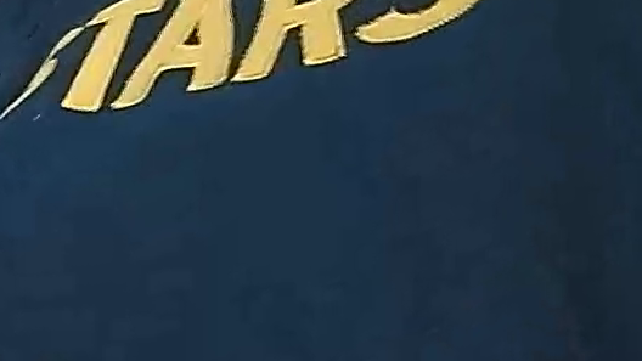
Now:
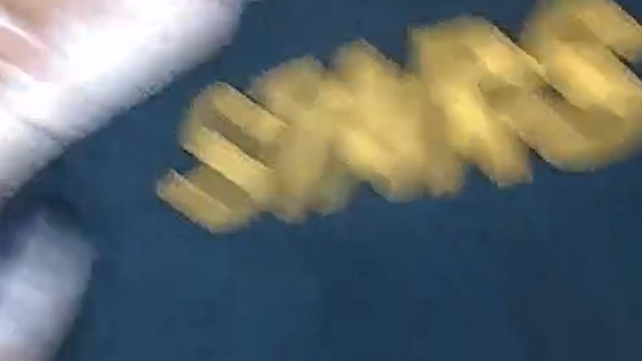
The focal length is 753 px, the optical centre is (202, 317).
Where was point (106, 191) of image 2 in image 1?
out of view
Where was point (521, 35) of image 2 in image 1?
out of view
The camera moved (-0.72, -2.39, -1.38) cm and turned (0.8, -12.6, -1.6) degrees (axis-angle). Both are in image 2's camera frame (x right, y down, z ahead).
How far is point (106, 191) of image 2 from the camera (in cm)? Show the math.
Match in image 1: out of view, so can't triangulate
Depth ~ 36.3 cm
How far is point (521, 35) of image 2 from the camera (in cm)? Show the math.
Match in image 1: out of view, so can't triangulate
Depth ~ 22.5 cm
